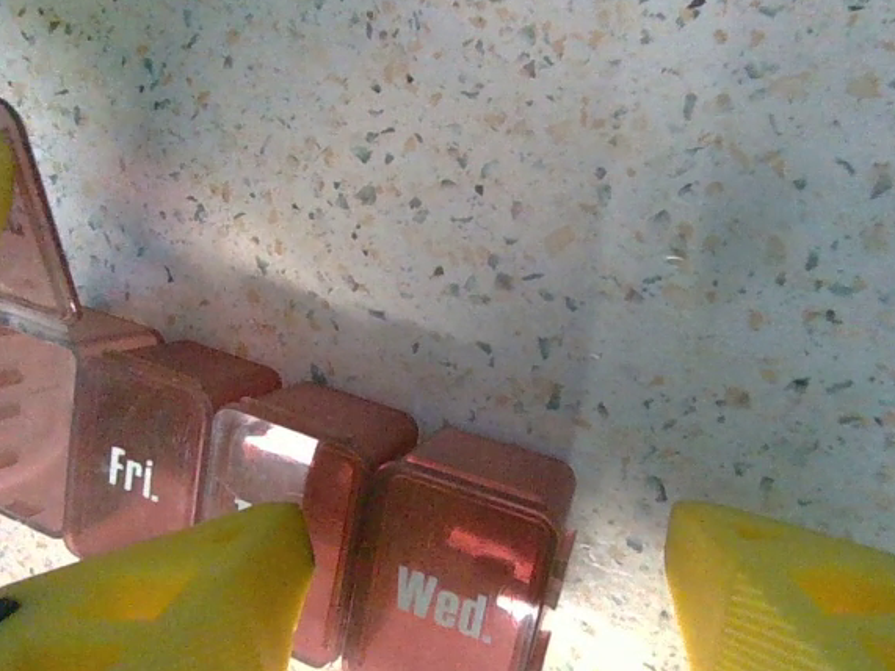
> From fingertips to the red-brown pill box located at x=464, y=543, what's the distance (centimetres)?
0.7 cm.
